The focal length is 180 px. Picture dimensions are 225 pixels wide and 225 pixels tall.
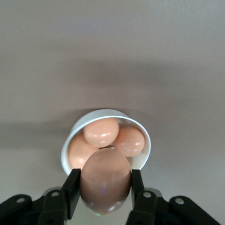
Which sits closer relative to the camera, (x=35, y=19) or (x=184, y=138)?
(x=35, y=19)

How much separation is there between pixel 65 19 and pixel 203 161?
347 millimetres

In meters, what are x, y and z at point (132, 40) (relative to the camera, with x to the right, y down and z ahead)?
(0.026, -0.090, 0.226)

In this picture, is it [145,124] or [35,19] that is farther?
[145,124]

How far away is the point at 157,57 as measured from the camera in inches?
9.53

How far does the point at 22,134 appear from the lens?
0.819ft

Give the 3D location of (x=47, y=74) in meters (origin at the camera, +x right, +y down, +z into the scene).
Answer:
(-0.078, -0.046, 0.223)

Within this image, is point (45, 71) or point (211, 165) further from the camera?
point (211, 165)

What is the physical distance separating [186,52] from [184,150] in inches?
6.98

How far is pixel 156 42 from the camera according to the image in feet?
0.766

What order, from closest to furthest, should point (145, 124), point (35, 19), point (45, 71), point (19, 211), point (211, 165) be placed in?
1. point (19, 211)
2. point (35, 19)
3. point (45, 71)
4. point (145, 124)
5. point (211, 165)

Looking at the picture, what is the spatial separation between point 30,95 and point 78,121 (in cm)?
6.8

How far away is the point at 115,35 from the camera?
0.220m

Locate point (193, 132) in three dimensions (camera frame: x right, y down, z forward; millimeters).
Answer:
(143, 35, 316)

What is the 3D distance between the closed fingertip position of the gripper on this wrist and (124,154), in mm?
80

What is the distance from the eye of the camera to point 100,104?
0.255 m

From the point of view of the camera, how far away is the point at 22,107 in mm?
234

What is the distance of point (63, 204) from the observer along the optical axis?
0.354 ft

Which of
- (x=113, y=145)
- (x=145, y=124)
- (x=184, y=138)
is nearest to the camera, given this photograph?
(x=113, y=145)

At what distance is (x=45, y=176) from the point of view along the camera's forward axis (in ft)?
0.945

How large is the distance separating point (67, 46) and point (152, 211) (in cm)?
19.1

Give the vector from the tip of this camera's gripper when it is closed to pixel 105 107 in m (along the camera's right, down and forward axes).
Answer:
(-0.005, -0.067, 0.095)

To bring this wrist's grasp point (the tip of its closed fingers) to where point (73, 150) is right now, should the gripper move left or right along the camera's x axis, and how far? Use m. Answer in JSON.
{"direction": "left", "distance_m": 0.044}

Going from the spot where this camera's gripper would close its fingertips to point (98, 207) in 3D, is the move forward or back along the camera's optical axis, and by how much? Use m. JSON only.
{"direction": "back", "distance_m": 0.029}

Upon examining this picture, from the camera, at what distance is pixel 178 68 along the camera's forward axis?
0.840 ft

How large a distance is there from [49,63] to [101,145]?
0.117m

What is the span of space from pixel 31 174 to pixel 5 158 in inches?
1.81
